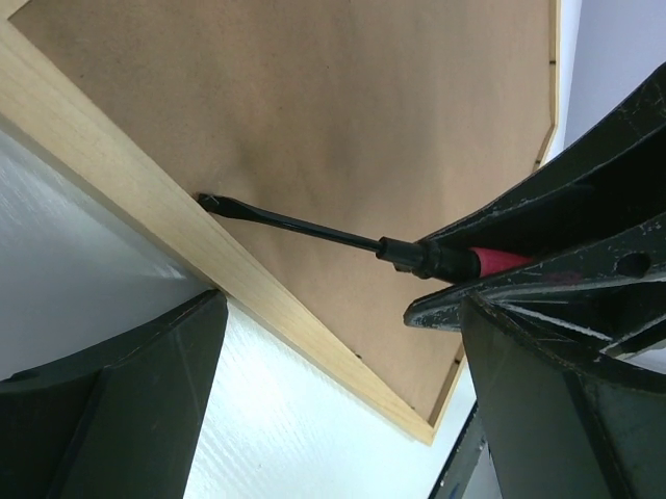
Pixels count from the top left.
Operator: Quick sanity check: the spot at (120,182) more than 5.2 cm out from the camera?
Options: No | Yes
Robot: Yes
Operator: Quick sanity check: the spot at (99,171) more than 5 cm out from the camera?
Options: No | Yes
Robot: Yes
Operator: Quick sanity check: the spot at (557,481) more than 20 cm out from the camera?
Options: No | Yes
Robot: No
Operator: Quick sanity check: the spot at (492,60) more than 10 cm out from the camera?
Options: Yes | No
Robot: Yes
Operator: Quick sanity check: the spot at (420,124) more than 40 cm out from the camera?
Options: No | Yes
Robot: No
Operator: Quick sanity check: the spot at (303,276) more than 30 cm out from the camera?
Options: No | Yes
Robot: No
